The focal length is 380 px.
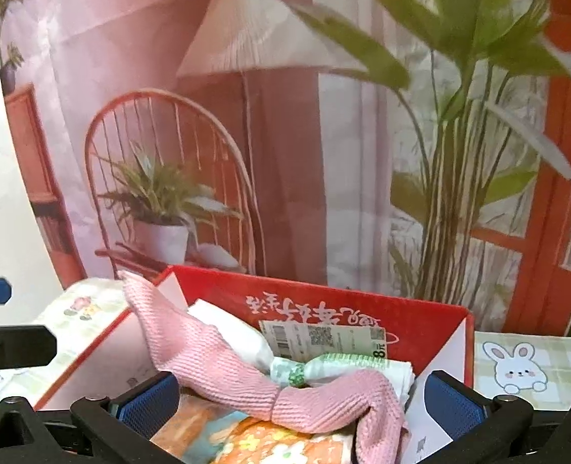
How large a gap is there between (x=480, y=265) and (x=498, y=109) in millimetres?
214

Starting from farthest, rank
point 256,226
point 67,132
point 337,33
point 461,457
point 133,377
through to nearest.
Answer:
point 67,132 > point 256,226 > point 337,33 > point 133,377 > point 461,457

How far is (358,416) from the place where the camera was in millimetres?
261

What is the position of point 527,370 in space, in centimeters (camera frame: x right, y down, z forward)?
(29.4, 15.9, 36.8)

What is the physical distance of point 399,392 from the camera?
0.994ft

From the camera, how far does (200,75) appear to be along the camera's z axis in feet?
1.746

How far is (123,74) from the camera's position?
0.589 meters

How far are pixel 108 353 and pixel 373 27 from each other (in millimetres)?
459

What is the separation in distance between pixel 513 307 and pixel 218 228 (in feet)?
1.620

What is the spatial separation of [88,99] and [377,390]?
71.6cm

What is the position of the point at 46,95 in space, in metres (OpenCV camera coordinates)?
(-0.540, -0.327, 0.695)

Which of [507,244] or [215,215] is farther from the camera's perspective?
[215,215]

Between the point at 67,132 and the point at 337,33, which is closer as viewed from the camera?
the point at 337,33

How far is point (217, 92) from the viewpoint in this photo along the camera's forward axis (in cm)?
53.5

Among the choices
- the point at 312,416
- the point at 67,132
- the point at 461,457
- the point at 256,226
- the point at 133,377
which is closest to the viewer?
the point at 461,457

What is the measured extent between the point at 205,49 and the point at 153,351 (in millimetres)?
423

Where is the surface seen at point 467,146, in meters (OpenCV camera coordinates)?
(0.220, -0.111, 0.420)

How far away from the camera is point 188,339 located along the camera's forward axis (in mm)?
347

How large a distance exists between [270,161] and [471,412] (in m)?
0.497

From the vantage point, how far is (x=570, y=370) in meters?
0.351

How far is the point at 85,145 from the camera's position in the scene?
0.709 meters

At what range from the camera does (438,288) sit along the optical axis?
0.519m

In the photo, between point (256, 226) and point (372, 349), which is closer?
point (372, 349)
